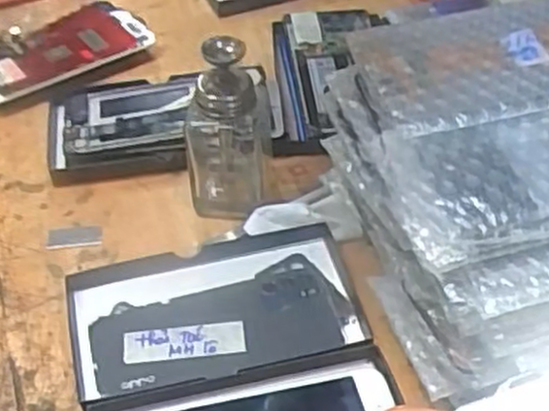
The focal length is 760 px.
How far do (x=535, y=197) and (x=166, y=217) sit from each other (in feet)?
0.934

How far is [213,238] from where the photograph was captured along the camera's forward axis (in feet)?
1.747

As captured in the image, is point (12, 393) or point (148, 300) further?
point (148, 300)

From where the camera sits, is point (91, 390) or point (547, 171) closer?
point (547, 171)

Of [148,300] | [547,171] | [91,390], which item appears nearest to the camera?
[547,171]

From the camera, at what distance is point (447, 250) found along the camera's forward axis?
0.348m

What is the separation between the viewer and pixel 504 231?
1.113 feet

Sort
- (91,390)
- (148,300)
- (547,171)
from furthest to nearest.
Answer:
(148,300), (91,390), (547,171)

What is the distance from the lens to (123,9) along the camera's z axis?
0.743 m

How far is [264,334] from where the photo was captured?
463 mm

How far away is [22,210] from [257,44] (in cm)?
27.2

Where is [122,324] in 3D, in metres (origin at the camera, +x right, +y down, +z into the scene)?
(-0.096, 0.075, 0.475)

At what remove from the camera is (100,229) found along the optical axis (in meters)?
0.542

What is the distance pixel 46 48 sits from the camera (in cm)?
67.1

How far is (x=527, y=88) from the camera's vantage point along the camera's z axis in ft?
1.306

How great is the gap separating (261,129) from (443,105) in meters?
0.218

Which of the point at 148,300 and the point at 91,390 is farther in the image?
the point at 148,300

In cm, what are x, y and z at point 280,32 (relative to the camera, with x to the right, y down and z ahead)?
(0.5, -15.0, 69.3)

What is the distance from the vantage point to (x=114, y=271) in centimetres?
50.0

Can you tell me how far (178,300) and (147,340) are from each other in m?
0.038

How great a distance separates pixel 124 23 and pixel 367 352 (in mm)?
405

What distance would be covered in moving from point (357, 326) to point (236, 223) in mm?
124

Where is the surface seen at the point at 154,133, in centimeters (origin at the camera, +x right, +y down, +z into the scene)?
(-9.1, -5.3, 58.5)
